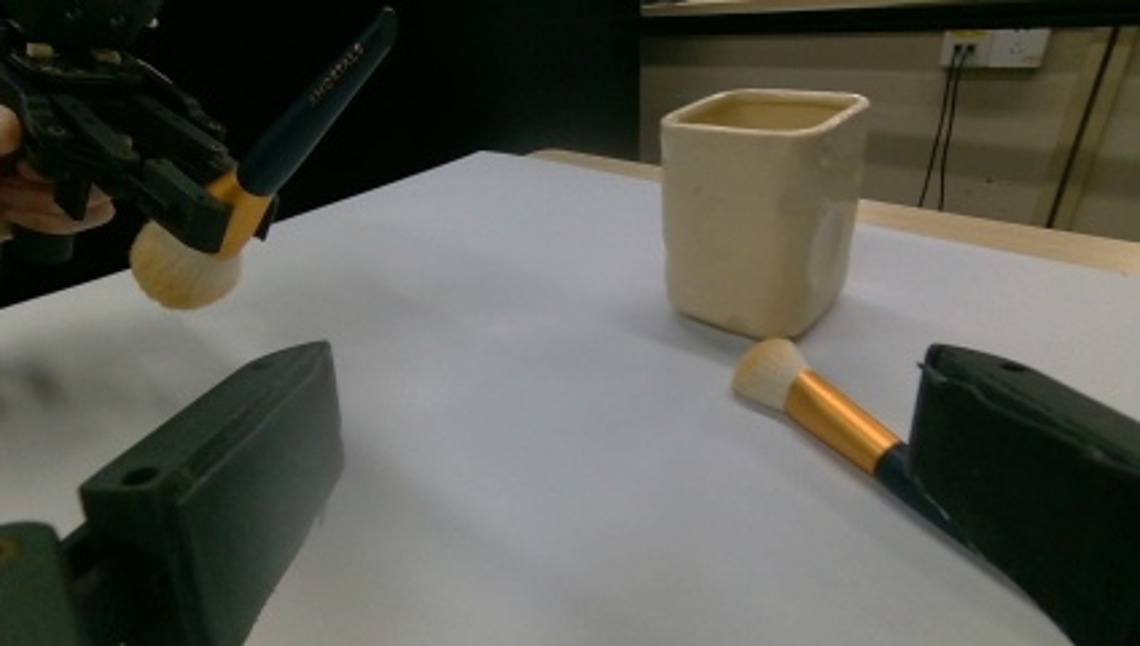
At what distance from the camera does the gold ferrule at x=824, y=410 appear?
Answer: Around 23.2 cm
Before the grasp: does the gold ferrule at x=824, y=410 fit within a 4 cm grip aperture? Return a boolean.
Answer: True
how long the gold ferrule at x=824, y=410 in real life
Answer: Around 4.3 cm
From the camera, how far is the cup?
Answer: Around 24.8 cm
